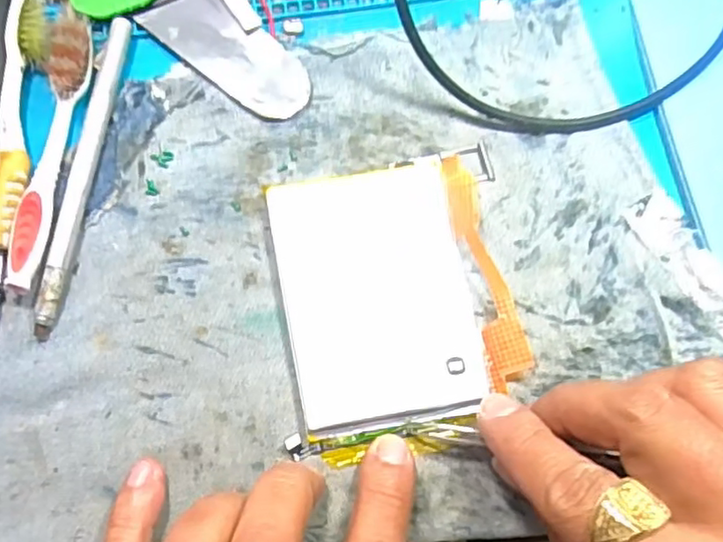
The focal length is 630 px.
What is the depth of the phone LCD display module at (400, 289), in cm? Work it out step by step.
Edges: (366, 171), (419, 452)
Real size parallel to the image plane ≈ 10.2 cm
Size in pixels = √((419 − 366)² + (452 − 171)²) = 286 px
Depth = focal length × real size ÷ size in pixels = 630 × 10.2 ÷ 286 = 22.5 cm
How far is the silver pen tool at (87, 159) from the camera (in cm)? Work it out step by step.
Edges: (124, 17), (40, 341)
Real size parallel to the image plane ≈ 12.4 cm
Size in pixels = √((124 − 40)² + (341 − 17)²) = 335 px
Depth = focal length × real size ÷ size in pixels = 630 × 12.4 ÷ 335 = 23.3 cm
